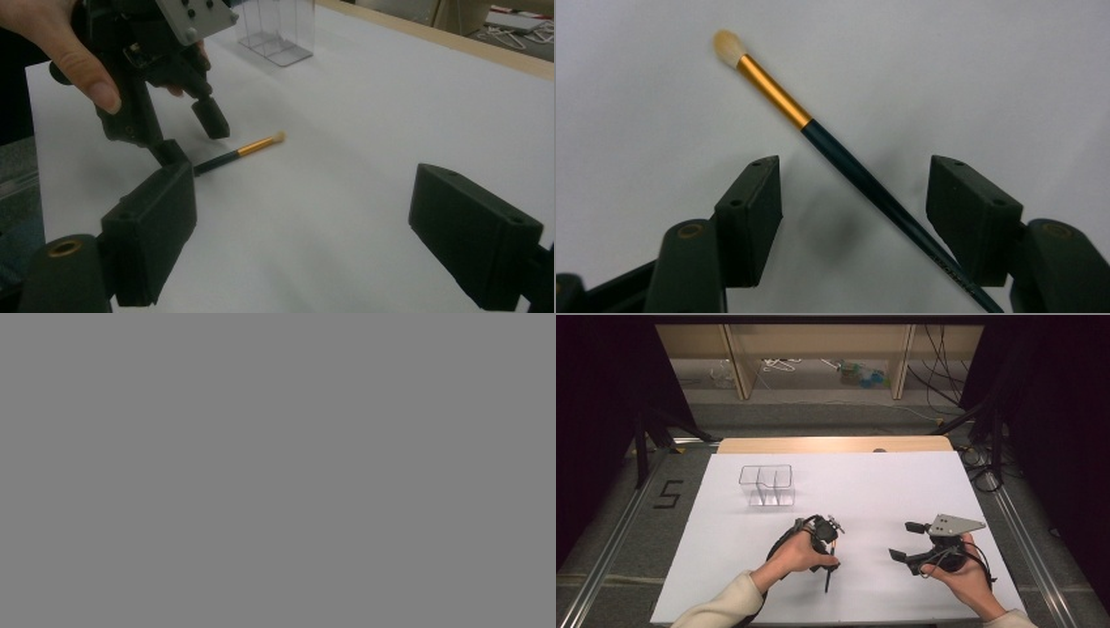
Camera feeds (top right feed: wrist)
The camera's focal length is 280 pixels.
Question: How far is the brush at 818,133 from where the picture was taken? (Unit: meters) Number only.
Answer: 0.118

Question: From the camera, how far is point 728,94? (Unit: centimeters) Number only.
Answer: 11.8

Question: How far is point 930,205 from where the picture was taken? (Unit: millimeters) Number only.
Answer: 96

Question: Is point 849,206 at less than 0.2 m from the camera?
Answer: yes

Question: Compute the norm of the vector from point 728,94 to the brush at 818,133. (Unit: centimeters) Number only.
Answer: 4.1

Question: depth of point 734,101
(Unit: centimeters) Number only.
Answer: 11.8

